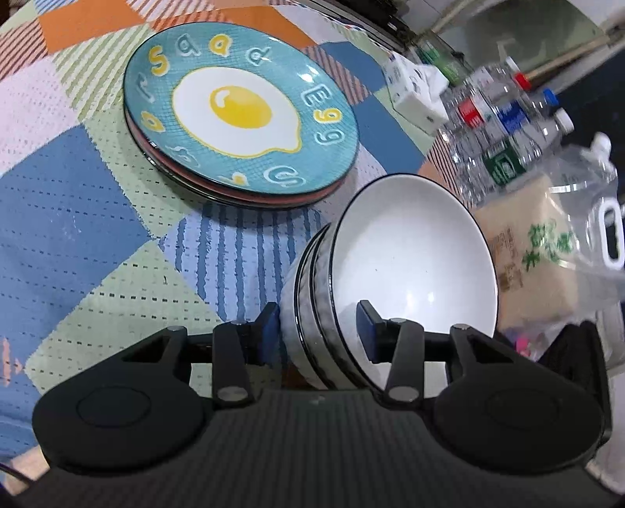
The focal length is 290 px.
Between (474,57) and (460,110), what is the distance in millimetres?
1619

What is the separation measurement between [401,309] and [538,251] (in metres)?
0.235

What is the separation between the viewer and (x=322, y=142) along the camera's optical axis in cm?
23.7

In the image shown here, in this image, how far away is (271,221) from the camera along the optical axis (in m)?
0.216

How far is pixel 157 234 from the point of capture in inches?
6.48

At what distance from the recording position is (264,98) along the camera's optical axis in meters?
0.229

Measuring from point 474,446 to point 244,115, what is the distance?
0.773ft

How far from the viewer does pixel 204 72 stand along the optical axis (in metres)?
0.205

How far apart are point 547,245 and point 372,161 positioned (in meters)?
0.242

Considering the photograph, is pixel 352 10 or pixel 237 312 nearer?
pixel 237 312

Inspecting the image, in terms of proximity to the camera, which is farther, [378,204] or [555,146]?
[555,146]

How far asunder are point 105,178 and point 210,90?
0.108m

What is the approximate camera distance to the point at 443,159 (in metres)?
0.436

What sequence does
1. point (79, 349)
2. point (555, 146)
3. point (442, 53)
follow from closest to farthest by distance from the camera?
1. point (79, 349)
2. point (555, 146)
3. point (442, 53)

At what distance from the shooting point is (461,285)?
6.64 inches

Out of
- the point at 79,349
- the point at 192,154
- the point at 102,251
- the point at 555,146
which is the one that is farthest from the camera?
the point at 555,146

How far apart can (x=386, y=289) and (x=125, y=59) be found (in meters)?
0.303

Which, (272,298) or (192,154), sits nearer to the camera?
(192,154)

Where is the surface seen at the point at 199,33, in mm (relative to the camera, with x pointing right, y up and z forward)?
(-103, 182, 194)

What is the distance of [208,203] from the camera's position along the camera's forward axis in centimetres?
19.2

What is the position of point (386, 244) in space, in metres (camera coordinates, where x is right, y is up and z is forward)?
(0.044, -0.002, 0.178)

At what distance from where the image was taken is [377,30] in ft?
3.605

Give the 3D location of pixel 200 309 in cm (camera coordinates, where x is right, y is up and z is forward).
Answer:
(-7.0, -4.2, 16.3)
